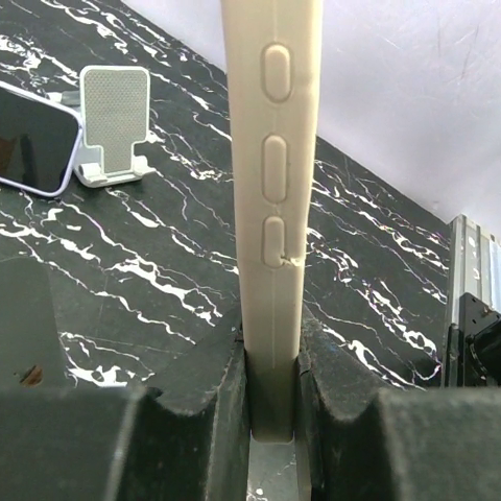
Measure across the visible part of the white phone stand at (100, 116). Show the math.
Real size ≈ 10.2 cm
Opposite edges: (97, 66), (105, 186)
Apparent size = √((105 - 97)² + (186 - 66)²) = 120 px
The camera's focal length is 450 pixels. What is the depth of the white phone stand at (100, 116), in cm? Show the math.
Depth = focal length · real size / apparent size = 450 · 10.2 / 120 = 38.2 cm
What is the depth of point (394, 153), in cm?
70.2
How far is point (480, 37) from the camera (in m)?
0.578
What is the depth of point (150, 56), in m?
0.606
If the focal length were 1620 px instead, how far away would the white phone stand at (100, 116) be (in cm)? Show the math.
Depth = focal length · real size / apparent size = 1620 · 10.2 / 120 = 137.7 cm
